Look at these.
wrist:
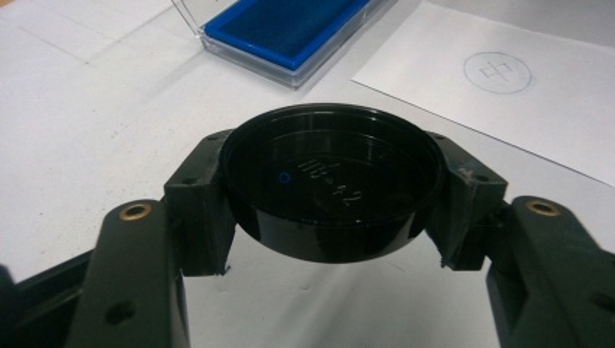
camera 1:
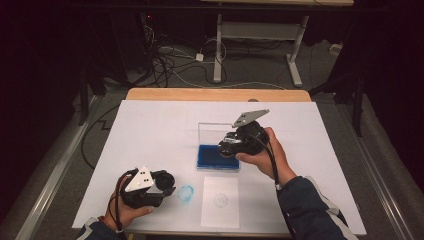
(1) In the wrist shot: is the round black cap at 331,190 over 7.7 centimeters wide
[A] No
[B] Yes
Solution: A
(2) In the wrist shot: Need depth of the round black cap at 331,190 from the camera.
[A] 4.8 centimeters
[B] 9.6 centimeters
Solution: B
